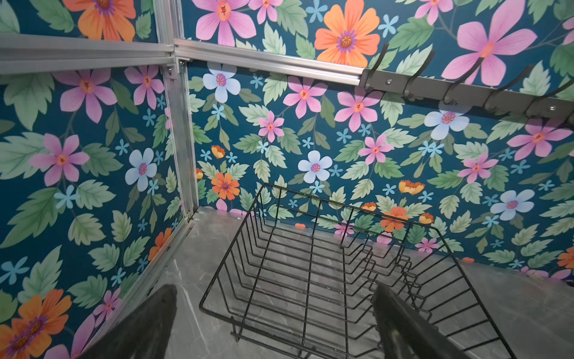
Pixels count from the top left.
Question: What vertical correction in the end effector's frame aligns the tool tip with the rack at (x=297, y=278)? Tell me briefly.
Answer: Move 11.9 inches down.

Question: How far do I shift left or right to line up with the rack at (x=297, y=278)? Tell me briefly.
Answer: Roughly 2.2 inches to the right for the rack at (x=297, y=278).

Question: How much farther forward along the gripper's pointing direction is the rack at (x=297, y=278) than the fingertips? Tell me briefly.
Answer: 10.0 inches from the fingertips.

